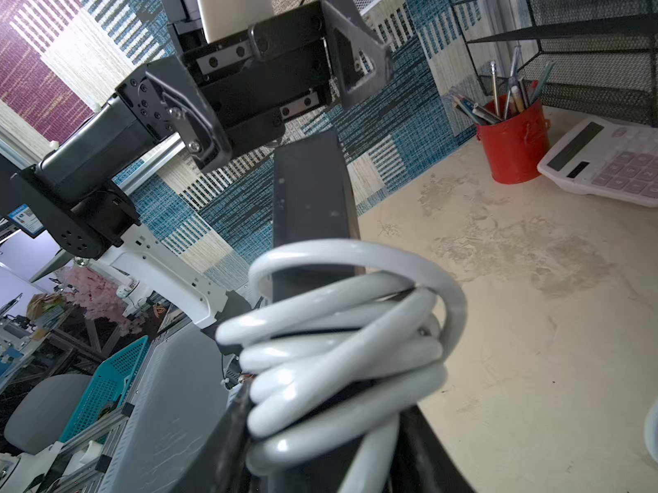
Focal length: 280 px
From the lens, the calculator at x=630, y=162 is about 38.2 cm away.
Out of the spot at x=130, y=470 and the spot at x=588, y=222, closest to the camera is the spot at x=588, y=222.
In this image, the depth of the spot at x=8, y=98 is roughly 56.1 cm.
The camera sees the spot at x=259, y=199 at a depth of 76.4 cm.
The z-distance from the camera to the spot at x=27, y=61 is 53.7 cm.
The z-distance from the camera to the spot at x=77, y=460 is 72.0 cm.
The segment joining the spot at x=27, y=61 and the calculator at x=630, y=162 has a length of 105.2 cm.
